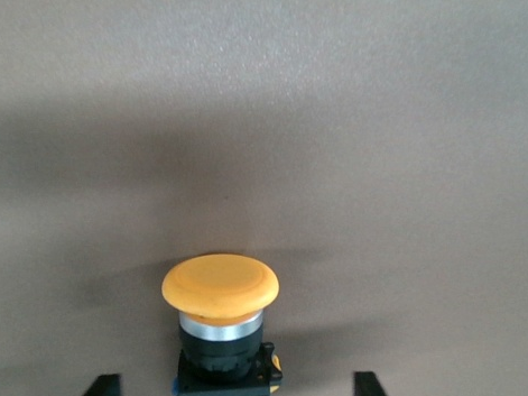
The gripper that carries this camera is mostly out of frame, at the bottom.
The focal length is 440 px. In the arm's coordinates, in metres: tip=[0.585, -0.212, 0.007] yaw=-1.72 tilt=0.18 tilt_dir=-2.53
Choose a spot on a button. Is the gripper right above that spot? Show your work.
Button: pixel (222, 376)
Where the gripper would land: (237, 384)
Gap right in the picture ≈ -0.006 m
Gap up in the picture ≈ 0.015 m
Picture right, in the arm's axes = (cos(yaw), sin(yaw)) = (cos(-1.72), sin(-1.72)) = (-0.149, -0.989)
Picture up, in the arm's axes = (-sin(yaw), cos(yaw)) = (0.989, -0.149)
Move = gap right × picture right + gap up × picture up = -0.006 × (-0.149, -0.989) + 0.015 × (0.989, -0.149) = (0.016, 0.004) m
New position = tip + move = (0.585, -0.212) + (0.016, 0.004) = (0.601, -0.208) m
Distance to move = √(0.016² + 0.004²) = 0.016 m
Lined up (within 0.02 m)? 0.016 < 0.02, so yes
